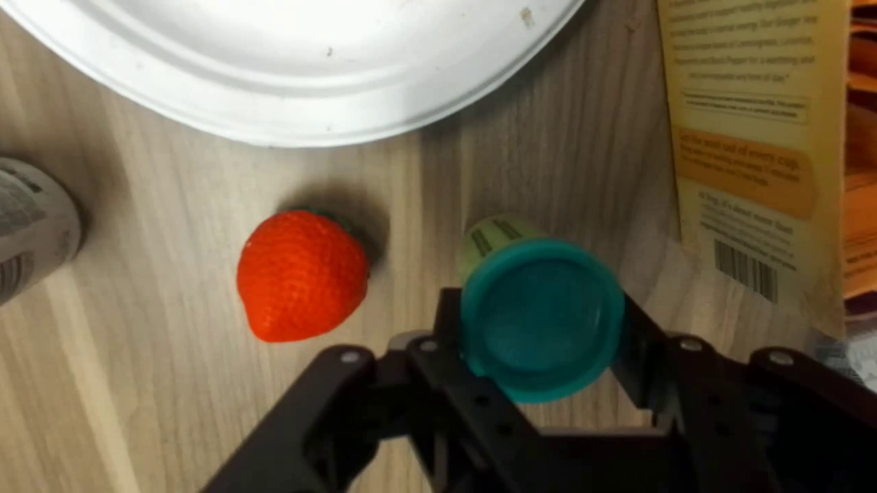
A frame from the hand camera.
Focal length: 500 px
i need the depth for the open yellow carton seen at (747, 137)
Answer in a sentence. Along the camera's viewing axis, the open yellow carton seen at (747, 137) is 0.15 m out.
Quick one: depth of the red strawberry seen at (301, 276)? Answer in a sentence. Seen from the camera, the red strawberry seen at (301, 276) lies at a depth of 0.16 m.
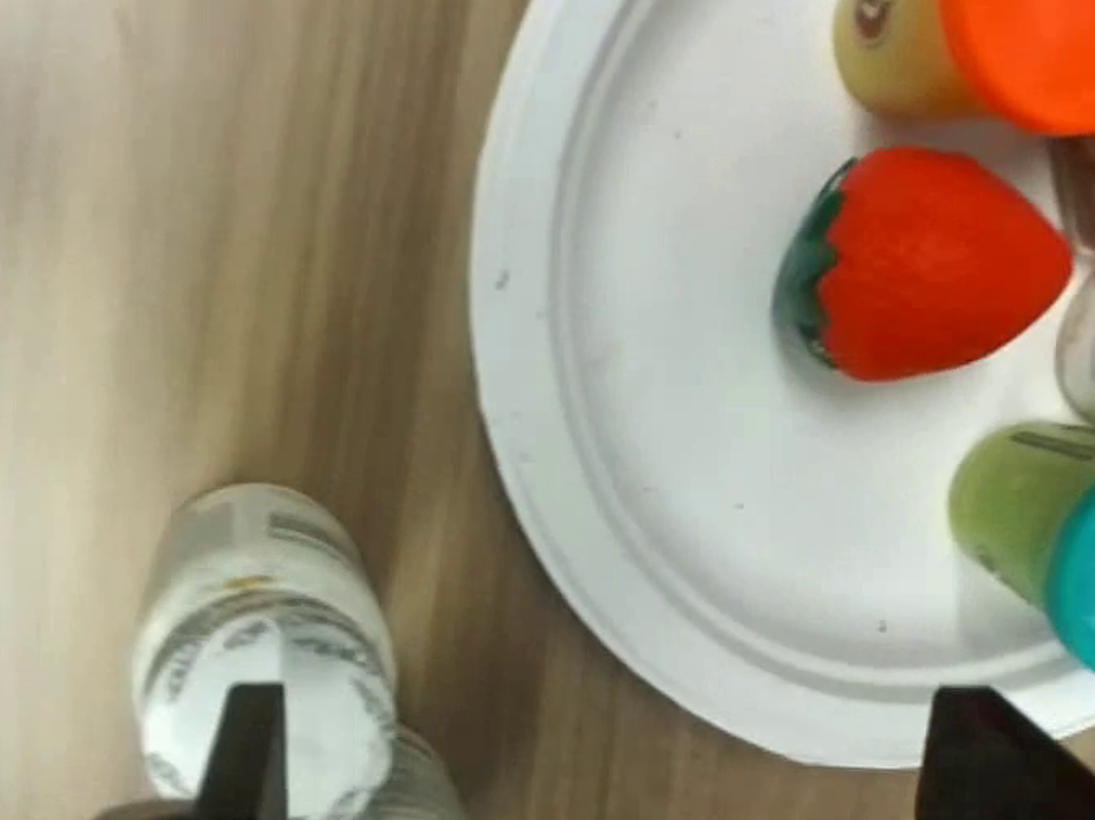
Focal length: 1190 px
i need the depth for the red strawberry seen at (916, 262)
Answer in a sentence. Along the camera's viewing axis, the red strawberry seen at (916, 262) is 0.22 m out.
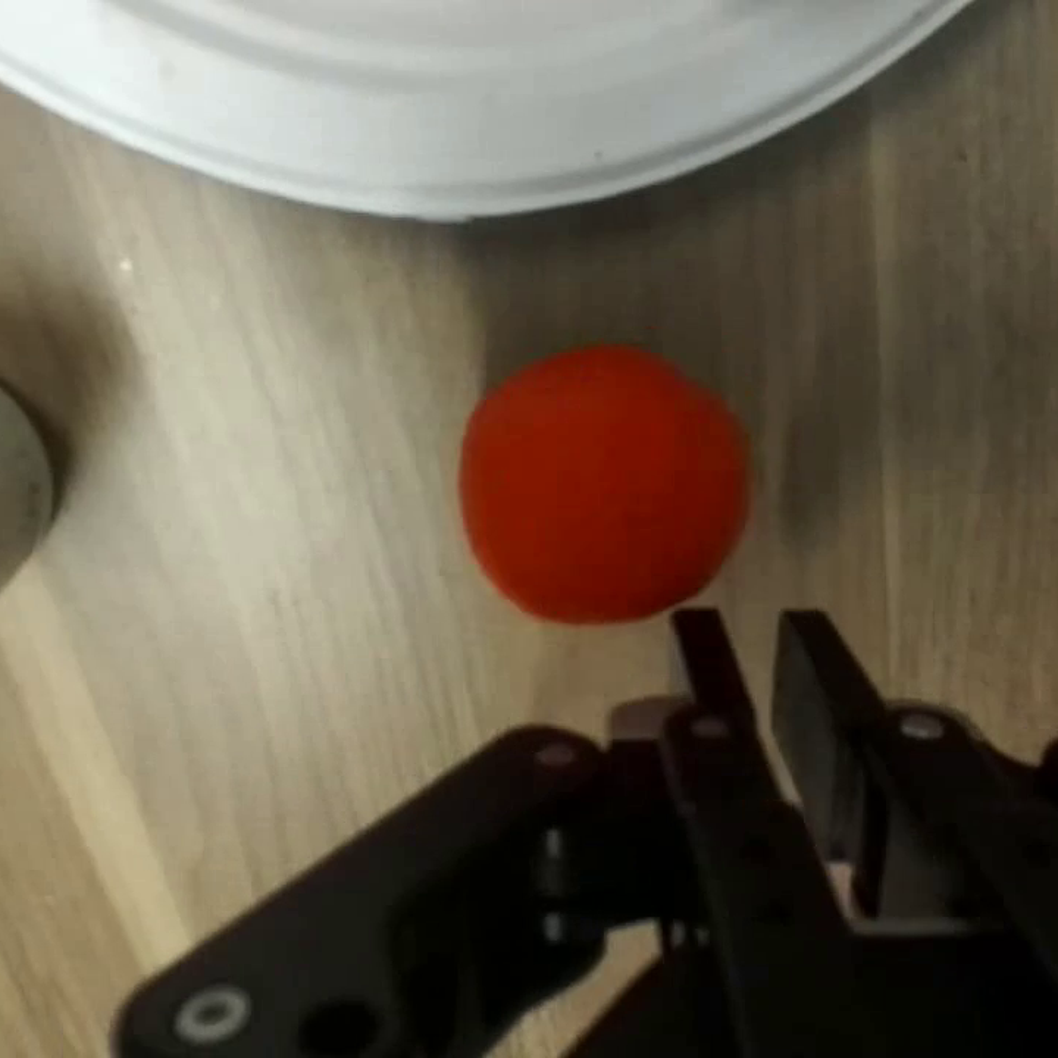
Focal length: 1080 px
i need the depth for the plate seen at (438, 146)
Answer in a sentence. Along the camera's viewing axis, the plate seen at (438, 146) is 0.15 m out.
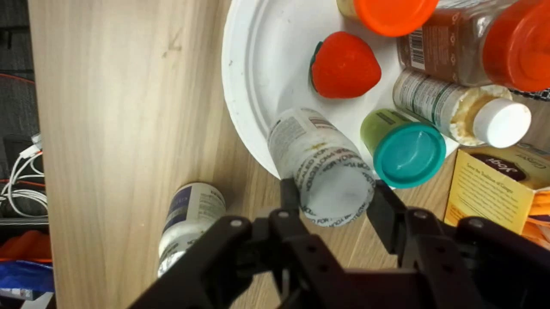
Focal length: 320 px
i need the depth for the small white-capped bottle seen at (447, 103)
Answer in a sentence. Along the camera's viewing axis, the small white-capped bottle seen at (447, 103) is 0.19 m out.
